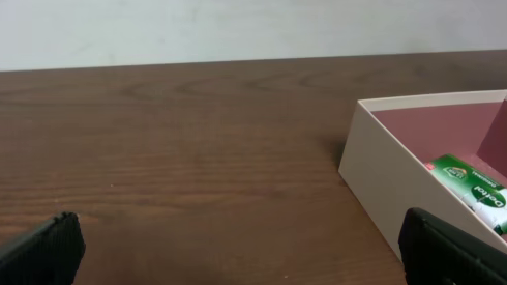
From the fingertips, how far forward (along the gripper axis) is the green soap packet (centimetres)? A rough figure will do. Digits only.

15

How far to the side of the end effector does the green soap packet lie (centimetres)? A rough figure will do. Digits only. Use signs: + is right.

23

